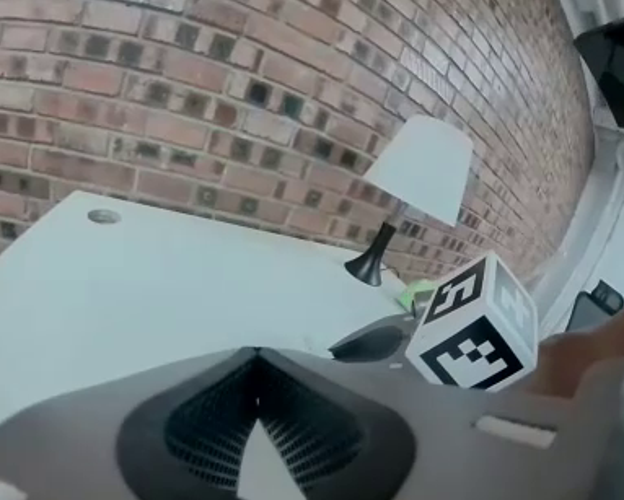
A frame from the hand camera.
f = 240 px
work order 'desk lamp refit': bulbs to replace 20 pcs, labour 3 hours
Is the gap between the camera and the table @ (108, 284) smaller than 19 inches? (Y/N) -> Y
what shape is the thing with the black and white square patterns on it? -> it's shaped like a cube.
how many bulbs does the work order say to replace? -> 20 pcs
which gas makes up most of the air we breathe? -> nitrogen
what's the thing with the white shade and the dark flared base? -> it's a table lamp.
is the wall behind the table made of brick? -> yes, it is
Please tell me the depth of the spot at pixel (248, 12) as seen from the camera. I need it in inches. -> 13.0 inches
